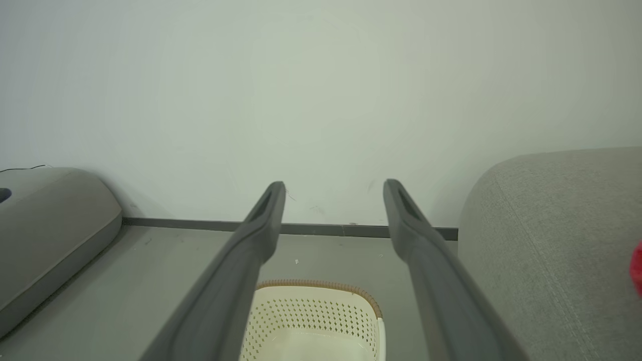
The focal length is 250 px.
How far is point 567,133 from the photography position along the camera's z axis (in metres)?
0.448

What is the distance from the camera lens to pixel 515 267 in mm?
266

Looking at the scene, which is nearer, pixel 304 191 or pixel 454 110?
pixel 454 110

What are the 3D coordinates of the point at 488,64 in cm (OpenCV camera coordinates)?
(29.1, -20.1, 42.7)

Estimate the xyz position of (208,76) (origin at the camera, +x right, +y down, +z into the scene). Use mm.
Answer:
(-273, -249, 590)

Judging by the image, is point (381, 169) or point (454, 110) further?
point (381, 169)

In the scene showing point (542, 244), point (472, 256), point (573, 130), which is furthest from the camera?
point (573, 130)

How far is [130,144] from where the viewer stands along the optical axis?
805 mm

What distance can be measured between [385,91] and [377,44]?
88mm

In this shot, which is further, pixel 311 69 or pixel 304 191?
pixel 304 191

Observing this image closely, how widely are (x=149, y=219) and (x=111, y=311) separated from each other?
16.32 inches

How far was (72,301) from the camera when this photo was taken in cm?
74.3

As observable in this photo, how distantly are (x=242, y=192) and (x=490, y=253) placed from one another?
662mm

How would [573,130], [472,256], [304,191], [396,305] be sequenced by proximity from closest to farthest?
1. [472,256]
2. [573,130]
3. [396,305]
4. [304,191]

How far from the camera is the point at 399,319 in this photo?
53.1 cm

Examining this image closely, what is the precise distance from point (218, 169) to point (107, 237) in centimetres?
59.2

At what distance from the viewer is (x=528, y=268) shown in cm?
25.0

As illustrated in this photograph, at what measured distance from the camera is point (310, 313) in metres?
0.518

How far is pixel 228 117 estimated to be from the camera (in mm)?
641

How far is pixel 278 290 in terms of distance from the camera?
50.7cm

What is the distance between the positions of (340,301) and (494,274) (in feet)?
0.894

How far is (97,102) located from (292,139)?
0.648 metres

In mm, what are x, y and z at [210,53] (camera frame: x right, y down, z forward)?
(-253, -286, 556)
